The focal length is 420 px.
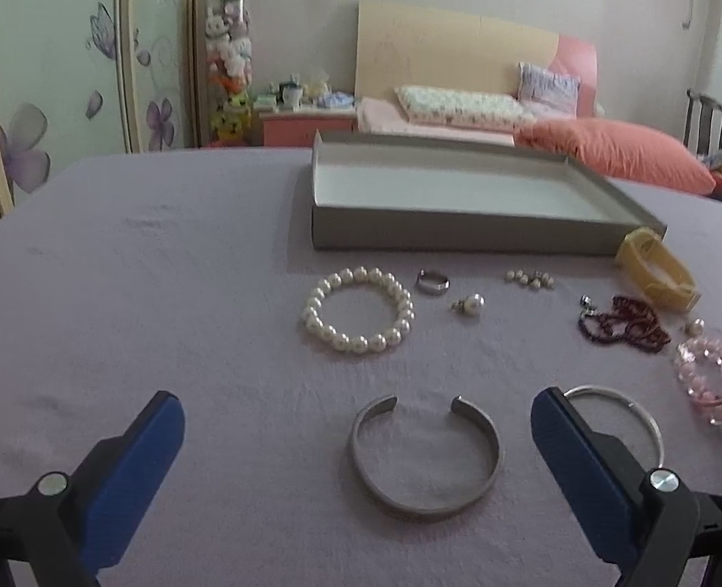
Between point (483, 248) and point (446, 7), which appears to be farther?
point (446, 7)

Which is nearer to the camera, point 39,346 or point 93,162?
point 39,346

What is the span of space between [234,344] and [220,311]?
31 millimetres

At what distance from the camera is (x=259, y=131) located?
1.979 metres

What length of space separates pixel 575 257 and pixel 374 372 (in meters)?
0.222

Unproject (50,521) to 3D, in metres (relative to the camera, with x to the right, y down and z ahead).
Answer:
(-0.055, 0.041, 0.051)

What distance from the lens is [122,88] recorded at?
1.202 meters

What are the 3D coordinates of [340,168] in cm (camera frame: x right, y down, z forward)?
(-2.2, -13.6, 44.2)

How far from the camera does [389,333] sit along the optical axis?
0.228m

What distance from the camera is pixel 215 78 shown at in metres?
1.845

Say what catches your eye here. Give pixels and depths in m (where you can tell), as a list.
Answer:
- empty grey tray [464,229]: 0.301 m
- yellow watch [658,271]
- silver cuff bangle [426,457]
- pearl bracelet [359,308]
- dark red bead necklace [626,320]
- pearl earring [471,304]: 0.251 m

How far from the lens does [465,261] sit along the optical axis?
0.999ft

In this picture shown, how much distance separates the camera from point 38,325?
0.700 ft

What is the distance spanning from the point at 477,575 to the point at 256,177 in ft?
1.308

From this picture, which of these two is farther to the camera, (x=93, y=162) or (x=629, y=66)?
(x=629, y=66)

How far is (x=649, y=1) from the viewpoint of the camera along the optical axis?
5.877ft

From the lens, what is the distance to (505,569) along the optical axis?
0.129 metres

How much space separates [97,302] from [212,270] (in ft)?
0.277
